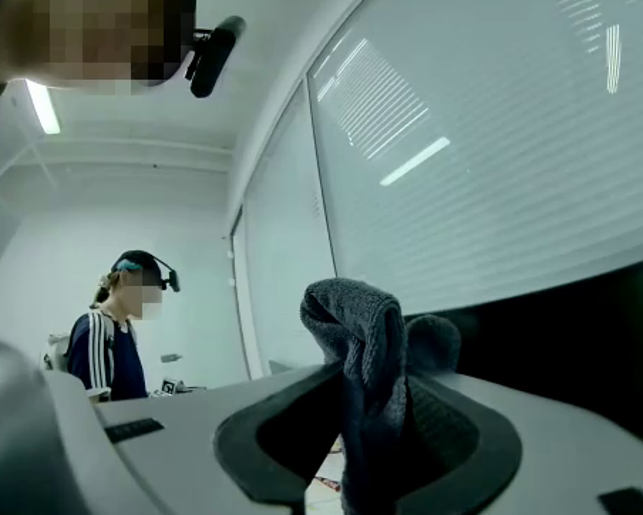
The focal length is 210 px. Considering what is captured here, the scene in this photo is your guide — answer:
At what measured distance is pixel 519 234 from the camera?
0.257 meters

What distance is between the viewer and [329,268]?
74.0 centimetres

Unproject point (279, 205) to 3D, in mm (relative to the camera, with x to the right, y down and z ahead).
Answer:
(-238, -288, 1197)

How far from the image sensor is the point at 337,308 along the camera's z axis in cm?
9.9

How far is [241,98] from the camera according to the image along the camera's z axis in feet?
7.625

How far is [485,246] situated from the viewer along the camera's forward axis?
1.021 ft

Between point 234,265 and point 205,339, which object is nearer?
point 205,339

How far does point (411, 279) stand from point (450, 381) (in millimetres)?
422

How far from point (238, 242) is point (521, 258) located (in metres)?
2.844

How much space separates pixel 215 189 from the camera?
3.207 meters

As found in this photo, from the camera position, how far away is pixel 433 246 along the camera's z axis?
0.409 metres

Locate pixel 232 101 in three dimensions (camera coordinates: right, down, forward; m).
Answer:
(-1.208, -1.945, 2.364)

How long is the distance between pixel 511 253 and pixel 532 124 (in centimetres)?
23.7

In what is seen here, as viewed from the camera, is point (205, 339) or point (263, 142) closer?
point (263, 142)

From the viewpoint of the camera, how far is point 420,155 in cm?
42.9

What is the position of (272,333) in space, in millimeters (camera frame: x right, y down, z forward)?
(-327, 488, 1365)

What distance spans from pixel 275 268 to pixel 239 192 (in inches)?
54.19

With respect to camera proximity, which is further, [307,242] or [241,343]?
[241,343]

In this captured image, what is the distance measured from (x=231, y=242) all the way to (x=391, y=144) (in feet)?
9.646

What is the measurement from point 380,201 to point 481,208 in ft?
0.889

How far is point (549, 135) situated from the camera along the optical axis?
19.5 cm

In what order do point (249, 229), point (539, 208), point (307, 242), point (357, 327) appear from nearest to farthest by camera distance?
point (357, 327), point (539, 208), point (307, 242), point (249, 229)

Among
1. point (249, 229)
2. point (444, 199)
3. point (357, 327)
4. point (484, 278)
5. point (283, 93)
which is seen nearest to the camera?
point (357, 327)
